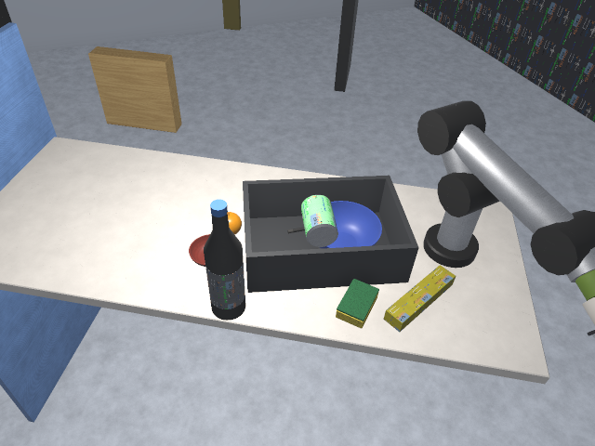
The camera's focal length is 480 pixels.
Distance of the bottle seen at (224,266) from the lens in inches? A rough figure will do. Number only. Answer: 36
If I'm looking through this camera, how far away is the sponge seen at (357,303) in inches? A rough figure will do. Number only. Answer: 41
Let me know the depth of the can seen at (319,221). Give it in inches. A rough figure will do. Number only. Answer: 42
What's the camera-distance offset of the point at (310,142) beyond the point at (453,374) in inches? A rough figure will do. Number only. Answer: 44
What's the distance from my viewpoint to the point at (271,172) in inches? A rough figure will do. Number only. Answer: 56
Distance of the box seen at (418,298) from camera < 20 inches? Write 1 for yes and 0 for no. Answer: 0
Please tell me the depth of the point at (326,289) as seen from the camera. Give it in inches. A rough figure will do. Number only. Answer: 44
